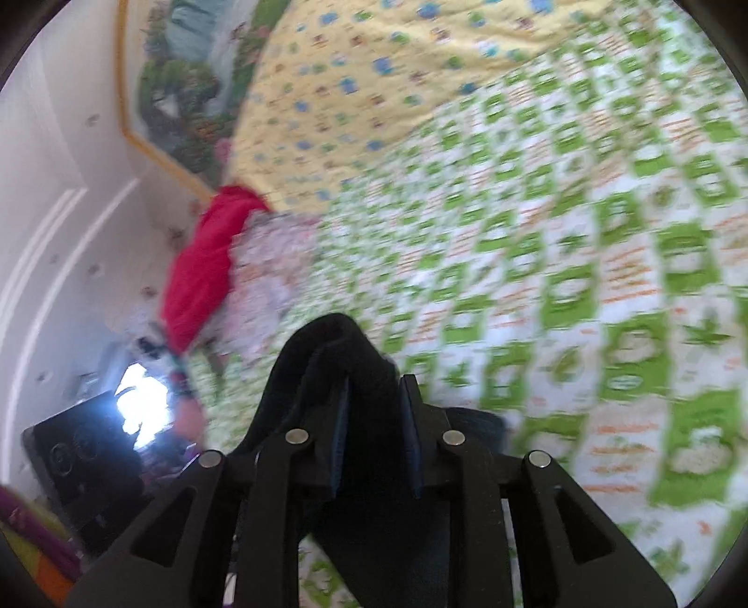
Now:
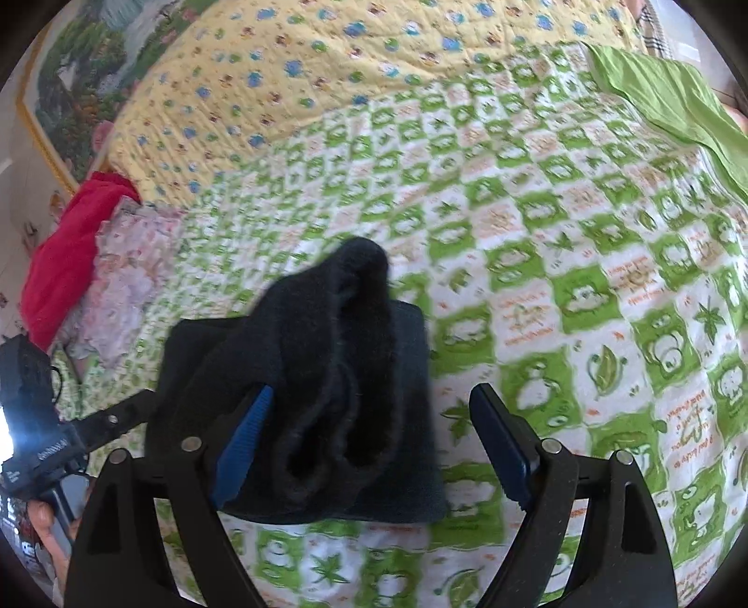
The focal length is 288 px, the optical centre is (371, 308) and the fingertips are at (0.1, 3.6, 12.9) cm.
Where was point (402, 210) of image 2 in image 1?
[522, 238]
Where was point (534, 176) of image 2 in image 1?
[678, 191]
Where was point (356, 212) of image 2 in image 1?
[474, 235]
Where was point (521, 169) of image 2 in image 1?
[661, 178]
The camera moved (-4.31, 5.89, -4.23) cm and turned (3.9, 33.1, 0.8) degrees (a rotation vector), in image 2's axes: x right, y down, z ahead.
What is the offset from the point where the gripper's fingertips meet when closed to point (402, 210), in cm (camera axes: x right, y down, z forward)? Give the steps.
In image 1: (522, 238)
Lens distortion: too large to triangulate
Depth by eye ≈ 28.3 cm
Right of the camera ≈ 3.2 cm
Down from the camera ≈ -10.0 cm
From the fingertips = (right, down, depth) - fingertips = (3.2, -10.0, 28.3) - (0.1, 3.6, 12.9) = (3.1, -13.6, 15.4) cm
Between the fingers? no
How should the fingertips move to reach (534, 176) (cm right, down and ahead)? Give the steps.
In image 1: (678, 191)
Lens distortion: too large to triangulate
Depth by eye ≈ 21.2 cm
Right of the camera ≈ 14.8 cm
Down from the camera ≈ -12.0 cm
From the fingertips = (right, down, depth) - fingertips = (14.8, -12.0, 21.2) - (0.1, 3.6, 12.9) = (14.7, -15.6, 8.3) cm
Between the fingers? no
